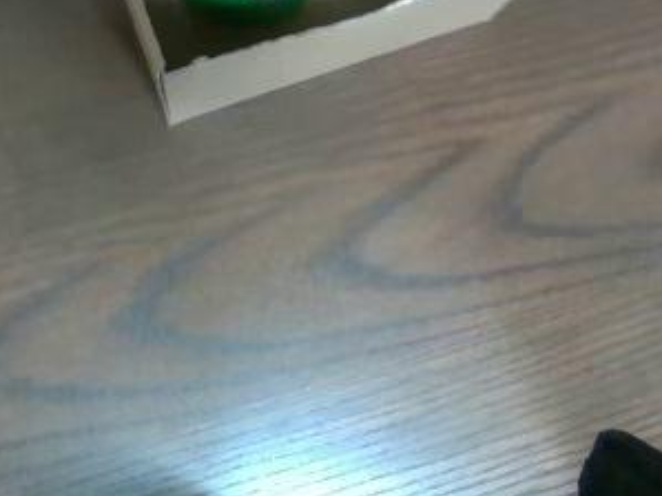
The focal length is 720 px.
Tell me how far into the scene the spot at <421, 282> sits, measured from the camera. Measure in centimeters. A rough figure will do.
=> ~40 cm
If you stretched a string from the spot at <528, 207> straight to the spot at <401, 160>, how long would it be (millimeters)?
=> ~75 mm
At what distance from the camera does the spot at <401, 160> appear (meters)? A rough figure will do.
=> ~0.40 m
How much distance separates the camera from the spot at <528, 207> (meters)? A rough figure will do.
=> ~0.41 m
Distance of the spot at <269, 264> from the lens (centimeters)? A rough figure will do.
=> ~39 cm
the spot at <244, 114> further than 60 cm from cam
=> no
